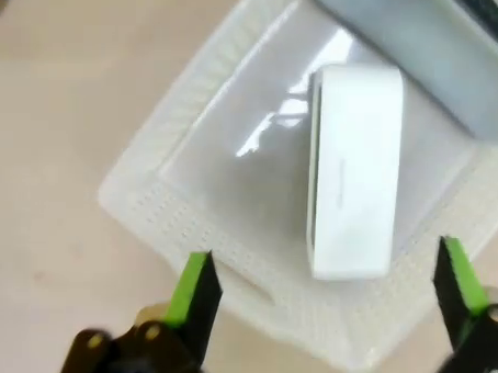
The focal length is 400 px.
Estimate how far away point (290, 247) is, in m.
0.31
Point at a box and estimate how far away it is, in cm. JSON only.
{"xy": [354, 169], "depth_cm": 24.1}
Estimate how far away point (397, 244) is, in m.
0.31
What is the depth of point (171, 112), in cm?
23.1
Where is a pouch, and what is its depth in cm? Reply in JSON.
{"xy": [426, 54], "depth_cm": 25.2}
